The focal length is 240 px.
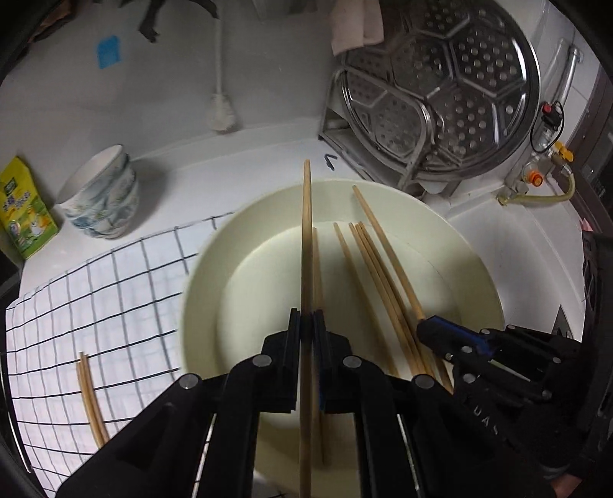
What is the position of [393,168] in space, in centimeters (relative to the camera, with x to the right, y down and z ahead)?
(12.4, -12.5, 29.9)

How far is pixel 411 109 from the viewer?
233 mm

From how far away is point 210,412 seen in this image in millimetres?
64

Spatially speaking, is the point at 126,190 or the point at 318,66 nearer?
the point at 126,190

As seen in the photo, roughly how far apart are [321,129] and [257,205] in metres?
0.293

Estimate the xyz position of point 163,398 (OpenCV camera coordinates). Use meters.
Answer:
(-0.046, 0.046, 0.055)

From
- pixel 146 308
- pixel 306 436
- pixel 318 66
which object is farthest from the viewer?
pixel 318 66

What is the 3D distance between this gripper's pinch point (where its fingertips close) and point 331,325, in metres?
0.090

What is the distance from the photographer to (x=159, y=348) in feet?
0.641

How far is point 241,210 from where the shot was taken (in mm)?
196

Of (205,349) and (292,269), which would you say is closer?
(205,349)

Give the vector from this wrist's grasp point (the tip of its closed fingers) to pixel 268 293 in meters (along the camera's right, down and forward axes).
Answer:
(-0.035, 0.000, 0.090)

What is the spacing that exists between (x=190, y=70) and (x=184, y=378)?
1.211ft

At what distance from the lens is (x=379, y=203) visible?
10.05 inches

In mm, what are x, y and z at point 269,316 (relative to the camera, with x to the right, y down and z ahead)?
(-34, 55, 209)

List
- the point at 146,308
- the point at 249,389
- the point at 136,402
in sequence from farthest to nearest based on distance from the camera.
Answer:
the point at 146,308, the point at 136,402, the point at 249,389

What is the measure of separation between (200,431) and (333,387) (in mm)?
48

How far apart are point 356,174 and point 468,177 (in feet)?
0.661

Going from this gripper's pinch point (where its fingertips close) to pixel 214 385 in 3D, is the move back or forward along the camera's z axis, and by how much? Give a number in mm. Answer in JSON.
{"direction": "back", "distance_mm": 58}

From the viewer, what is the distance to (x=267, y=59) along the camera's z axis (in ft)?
0.869

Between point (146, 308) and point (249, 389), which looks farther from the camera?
point (146, 308)

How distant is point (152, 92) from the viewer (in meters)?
0.221

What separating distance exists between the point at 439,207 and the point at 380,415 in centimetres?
36.5

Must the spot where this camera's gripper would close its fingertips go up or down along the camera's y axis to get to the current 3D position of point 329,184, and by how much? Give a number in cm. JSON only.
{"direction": "up", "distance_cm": 11.0}

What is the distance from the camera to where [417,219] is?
24.9 cm

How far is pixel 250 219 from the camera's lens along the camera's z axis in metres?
0.212

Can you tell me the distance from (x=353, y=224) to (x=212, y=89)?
0.293 m
